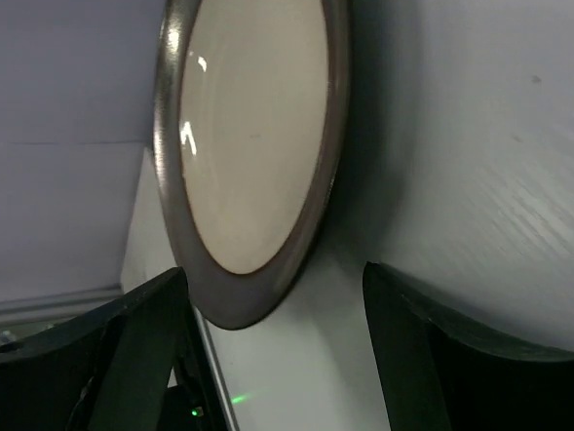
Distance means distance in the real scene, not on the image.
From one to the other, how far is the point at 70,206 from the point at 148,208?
0.386ft

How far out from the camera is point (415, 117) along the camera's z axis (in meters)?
0.12

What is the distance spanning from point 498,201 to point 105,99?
0.39 m

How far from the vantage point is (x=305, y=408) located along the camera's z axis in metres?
0.18

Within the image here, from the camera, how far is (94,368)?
76 mm

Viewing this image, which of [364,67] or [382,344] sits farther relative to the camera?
[364,67]

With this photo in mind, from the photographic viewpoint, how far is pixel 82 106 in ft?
1.26

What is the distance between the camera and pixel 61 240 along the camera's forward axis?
51.6 cm

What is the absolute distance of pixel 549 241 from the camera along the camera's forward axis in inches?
3.59

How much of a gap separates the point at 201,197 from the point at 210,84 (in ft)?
0.23

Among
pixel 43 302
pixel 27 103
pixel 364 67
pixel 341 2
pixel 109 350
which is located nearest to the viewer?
pixel 109 350

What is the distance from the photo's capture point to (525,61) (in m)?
0.09

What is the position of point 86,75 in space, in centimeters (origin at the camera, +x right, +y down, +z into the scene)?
(-18.9, -13.2, 36.3)

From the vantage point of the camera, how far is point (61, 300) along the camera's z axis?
59.7 cm

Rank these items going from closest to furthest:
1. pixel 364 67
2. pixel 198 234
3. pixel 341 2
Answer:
pixel 341 2 < pixel 364 67 < pixel 198 234

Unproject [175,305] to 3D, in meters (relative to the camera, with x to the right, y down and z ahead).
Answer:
(-0.037, 0.030, 0.129)

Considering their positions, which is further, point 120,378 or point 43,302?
point 43,302

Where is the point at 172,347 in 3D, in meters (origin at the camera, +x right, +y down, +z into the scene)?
(-0.037, 0.043, 0.124)

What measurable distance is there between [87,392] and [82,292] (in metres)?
0.62

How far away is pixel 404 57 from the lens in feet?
0.41

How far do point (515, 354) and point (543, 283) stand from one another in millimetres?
41

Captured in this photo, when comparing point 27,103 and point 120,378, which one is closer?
point 120,378

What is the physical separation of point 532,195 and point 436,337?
0.05 metres
